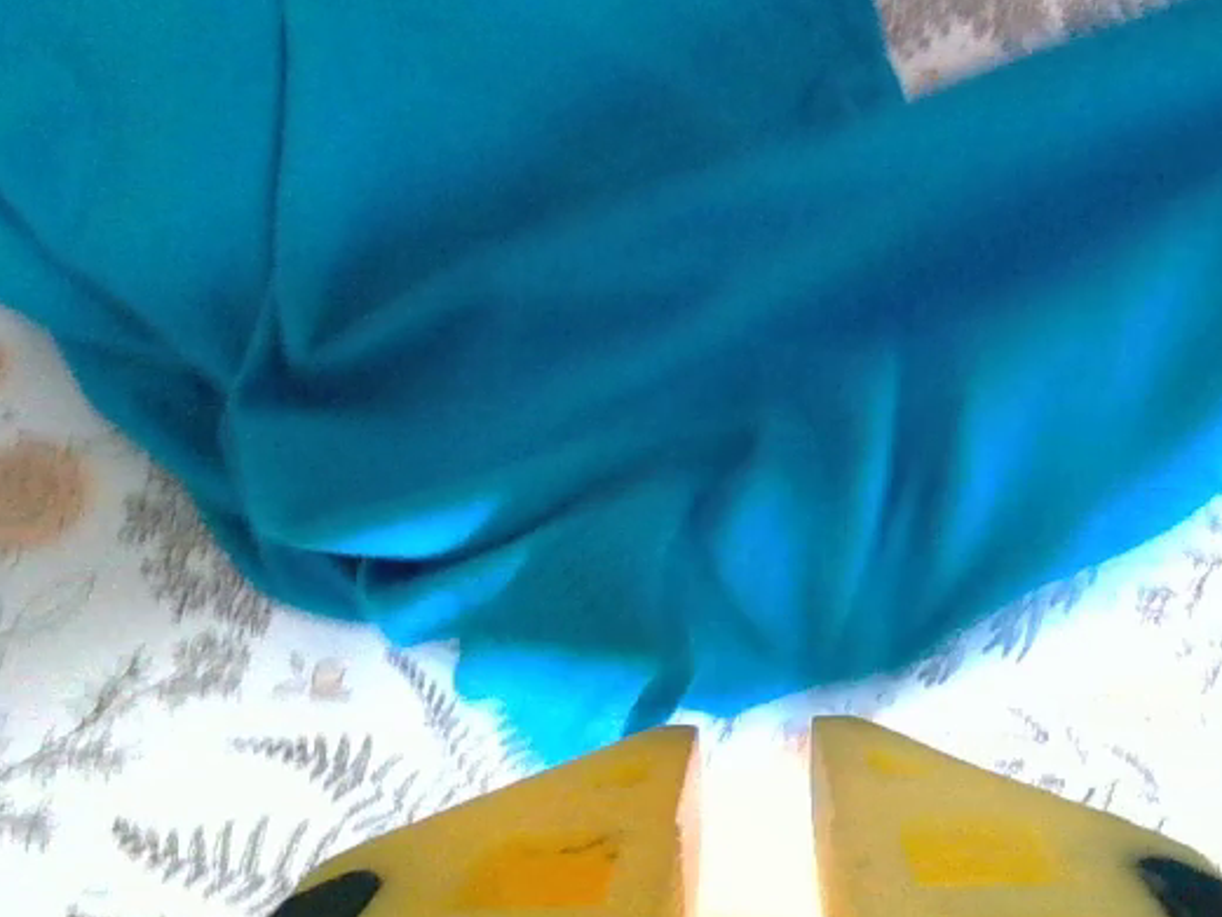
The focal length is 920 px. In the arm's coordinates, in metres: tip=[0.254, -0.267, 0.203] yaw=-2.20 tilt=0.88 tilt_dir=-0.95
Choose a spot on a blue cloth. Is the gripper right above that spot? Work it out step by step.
Blue cloth: pixel (500, 226)
Going straight down, the gripper lands at: (523, 778)
Error right in the image ≈ -0.022 m
Error up in the image ≈ 0.155 m
Image right, in the arm's axes = (cos(yaw), sin(yaw)) = (cos(-2.20), sin(-2.20)) = (-0.589, -0.808)
Image up, in the arm's axes = (-sin(yaw), cos(yaw)) = (0.808, -0.589)
Move = error right · image right + error up · image up = -0.022 · (-0.589, -0.808) + 0.155 · (0.808, -0.589) = (0.138, -0.074) m
Target = tip + move = (0.254, -0.267) + (0.138, -0.074) = (0.392, -0.341) m
Length of the move = √(0.138² + (-0.074)²) = 0.157 m
Lined up (within 0.02 m)? 0.157 ≥ 0.02, so no
